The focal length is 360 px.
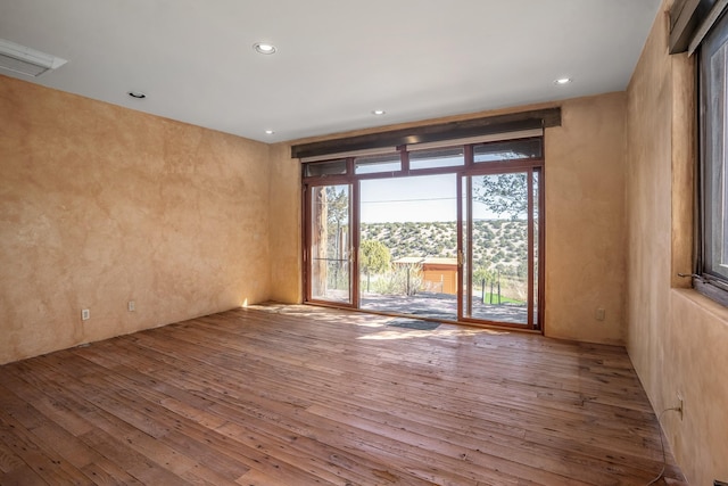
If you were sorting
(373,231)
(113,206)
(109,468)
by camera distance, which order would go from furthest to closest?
(373,231), (113,206), (109,468)

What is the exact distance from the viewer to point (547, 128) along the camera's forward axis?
4.18 m

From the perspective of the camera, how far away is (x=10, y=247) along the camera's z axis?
3467mm

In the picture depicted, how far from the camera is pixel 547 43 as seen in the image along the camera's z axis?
2.84m

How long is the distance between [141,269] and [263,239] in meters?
2.08

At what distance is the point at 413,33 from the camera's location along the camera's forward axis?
2695 mm

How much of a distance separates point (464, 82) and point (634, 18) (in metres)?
1.41

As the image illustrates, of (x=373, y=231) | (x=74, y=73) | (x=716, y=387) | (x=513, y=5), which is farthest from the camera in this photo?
(x=373, y=231)

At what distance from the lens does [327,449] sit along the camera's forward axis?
2.10 m

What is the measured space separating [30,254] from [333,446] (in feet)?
12.1

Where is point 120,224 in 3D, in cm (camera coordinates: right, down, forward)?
(-298, -22, 433)

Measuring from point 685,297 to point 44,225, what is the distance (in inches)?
212

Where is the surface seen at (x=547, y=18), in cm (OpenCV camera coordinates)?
(130, -158, 251)

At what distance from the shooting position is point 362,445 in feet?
7.02

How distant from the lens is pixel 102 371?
10.7 ft

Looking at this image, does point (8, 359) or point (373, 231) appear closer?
point (8, 359)

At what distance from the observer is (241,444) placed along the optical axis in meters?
2.15

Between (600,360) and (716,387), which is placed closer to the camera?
(716,387)

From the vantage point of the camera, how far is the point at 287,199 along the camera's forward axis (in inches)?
244

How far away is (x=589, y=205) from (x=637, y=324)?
1.43m

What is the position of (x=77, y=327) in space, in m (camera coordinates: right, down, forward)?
(-3.20, 0.94, 3.97)

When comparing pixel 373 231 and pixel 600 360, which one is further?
pixel 373 231

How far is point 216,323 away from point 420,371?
120 inches
